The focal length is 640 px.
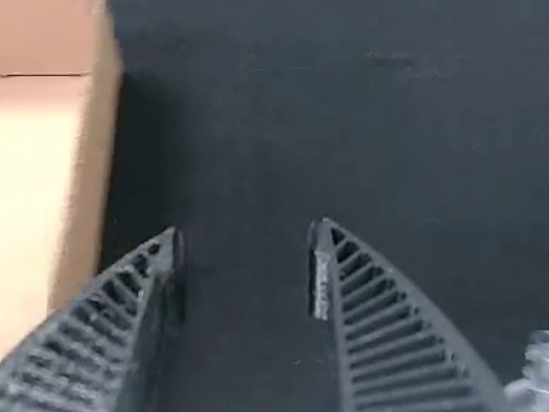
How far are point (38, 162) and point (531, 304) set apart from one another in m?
0.20

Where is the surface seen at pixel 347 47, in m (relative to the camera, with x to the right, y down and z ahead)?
(0.034, -0.072, 0.290)

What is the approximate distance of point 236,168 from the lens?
259mm

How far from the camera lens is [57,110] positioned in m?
0.27

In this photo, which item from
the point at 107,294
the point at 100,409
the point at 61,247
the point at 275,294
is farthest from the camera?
the point at 275,294

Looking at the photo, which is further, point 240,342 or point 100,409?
point 240,342

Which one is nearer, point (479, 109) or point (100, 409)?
point (100, 409)

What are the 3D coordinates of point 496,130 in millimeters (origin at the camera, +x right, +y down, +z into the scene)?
(92, -32, 270)

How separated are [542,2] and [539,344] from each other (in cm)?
18.1

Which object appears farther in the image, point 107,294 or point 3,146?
point 3,146

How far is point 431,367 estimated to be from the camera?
0.10 m

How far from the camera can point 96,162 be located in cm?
23.1

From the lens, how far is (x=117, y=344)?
10.3 cm

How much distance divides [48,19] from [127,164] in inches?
2.59

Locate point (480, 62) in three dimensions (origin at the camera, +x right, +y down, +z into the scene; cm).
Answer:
(9.1, -6.4, 28.6)

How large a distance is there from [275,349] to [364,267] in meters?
0.12

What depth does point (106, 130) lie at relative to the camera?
0.813 feet

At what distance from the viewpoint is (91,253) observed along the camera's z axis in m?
0.23

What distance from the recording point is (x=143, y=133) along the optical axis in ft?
0.87

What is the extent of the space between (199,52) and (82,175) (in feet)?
0.34

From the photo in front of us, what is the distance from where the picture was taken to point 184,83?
0.915ft

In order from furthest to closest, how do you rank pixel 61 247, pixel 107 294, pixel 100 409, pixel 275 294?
pixel 275 294
pixel 61 247
pixel 107 294
pixel 100 409

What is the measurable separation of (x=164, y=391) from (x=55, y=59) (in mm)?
145
